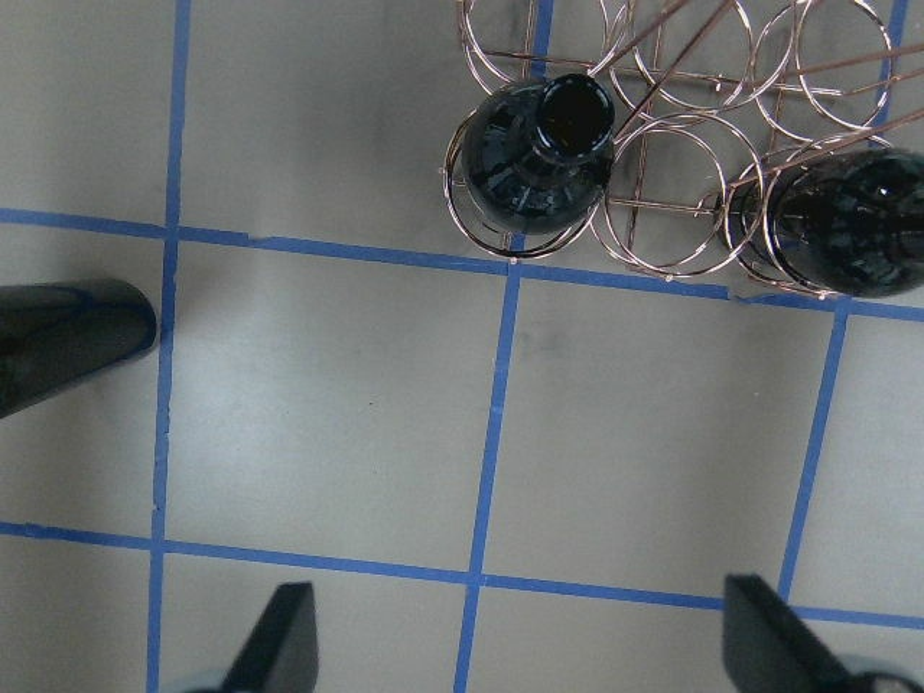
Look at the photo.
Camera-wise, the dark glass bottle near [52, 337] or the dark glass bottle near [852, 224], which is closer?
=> The dark glass bottle near [852, 224] is nearer.
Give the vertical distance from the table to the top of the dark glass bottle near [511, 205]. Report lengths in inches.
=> Its top is 10.1in up.
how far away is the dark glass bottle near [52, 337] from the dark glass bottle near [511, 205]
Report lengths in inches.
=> Just about 10.3in.
